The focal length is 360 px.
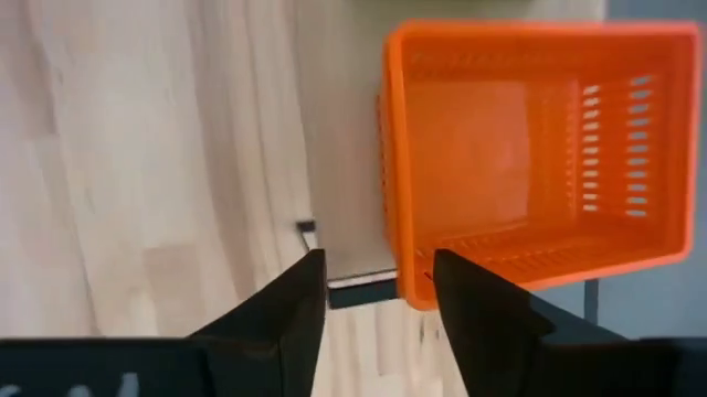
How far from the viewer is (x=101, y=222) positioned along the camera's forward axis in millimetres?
306

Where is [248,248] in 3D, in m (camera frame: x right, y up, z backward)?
(-0.097, -0.046, -0.340)

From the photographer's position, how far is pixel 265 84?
325 mm

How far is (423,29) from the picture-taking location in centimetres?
13.7

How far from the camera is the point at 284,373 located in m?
0.06

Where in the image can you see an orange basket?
[542, 165]

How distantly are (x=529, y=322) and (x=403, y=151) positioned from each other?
0.09m

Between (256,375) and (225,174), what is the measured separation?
30.1 centimetres

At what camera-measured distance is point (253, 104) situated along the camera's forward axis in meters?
0.32

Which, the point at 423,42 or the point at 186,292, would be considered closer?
the point at 423,42

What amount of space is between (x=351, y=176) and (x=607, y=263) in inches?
5.53

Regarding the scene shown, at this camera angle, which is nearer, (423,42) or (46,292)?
(423,42)

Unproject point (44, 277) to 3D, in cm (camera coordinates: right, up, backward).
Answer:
(-25.9, -6.5, -30.0)

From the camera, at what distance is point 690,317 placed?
1.646 feet

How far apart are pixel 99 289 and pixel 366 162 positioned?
27.4 centimetres

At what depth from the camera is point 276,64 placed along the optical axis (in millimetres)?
325

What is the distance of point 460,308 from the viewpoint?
3.45 inches

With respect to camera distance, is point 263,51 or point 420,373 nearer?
point 263,51
